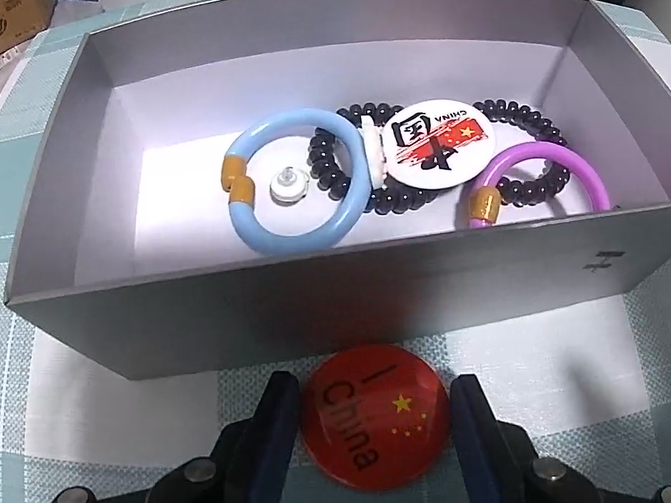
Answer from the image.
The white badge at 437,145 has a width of 4 cm.
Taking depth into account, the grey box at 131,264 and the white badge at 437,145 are 11 cm apart.
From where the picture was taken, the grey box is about 14 cm away.
